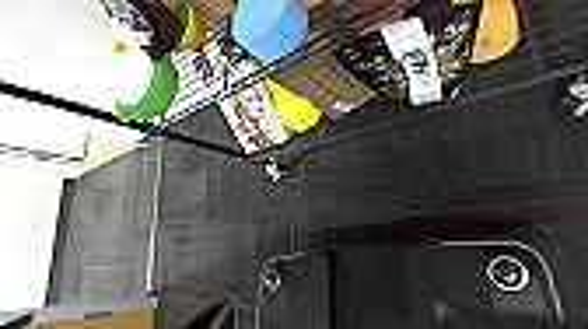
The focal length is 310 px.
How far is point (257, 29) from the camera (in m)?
0.48
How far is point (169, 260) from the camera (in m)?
1.69
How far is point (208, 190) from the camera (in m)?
1.58
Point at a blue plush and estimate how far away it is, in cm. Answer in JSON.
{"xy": [271, 22], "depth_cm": 45.7}
